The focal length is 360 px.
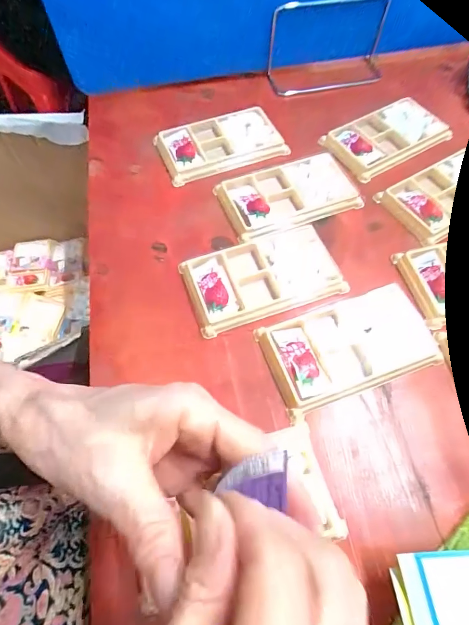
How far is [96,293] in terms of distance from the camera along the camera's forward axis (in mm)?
331

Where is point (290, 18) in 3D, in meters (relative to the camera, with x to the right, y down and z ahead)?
(0.070, -0.366, 0.450)

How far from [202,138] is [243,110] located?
0.219 feet

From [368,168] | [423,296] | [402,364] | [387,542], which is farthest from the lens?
[368,168]

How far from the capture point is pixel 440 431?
0.917 ft

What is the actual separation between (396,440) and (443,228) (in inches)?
8.53

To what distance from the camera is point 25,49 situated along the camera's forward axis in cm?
90.6

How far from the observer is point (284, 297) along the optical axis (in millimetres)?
318

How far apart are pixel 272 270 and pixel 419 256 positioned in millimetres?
140

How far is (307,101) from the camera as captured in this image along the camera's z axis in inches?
18.97

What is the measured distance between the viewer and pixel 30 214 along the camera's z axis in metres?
0.712

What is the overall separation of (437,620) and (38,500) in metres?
0.259

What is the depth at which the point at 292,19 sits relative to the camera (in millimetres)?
453

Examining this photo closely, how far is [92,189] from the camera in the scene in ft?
1.255

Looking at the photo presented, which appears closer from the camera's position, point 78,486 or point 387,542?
point 78,486

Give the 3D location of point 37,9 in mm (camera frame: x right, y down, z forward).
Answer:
(-418, -642, 768)

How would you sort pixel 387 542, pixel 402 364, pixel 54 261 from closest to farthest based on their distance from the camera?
1. pixel 387 542
2. pixel 402 364
3. pixel 54 261

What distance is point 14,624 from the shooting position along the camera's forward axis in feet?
0.714

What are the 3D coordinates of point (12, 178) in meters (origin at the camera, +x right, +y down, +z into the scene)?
(-0.389, -0.234, 0.634)

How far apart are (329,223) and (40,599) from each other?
37.8cm

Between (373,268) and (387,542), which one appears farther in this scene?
(373,268)

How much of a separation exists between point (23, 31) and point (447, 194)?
1016 millimetres
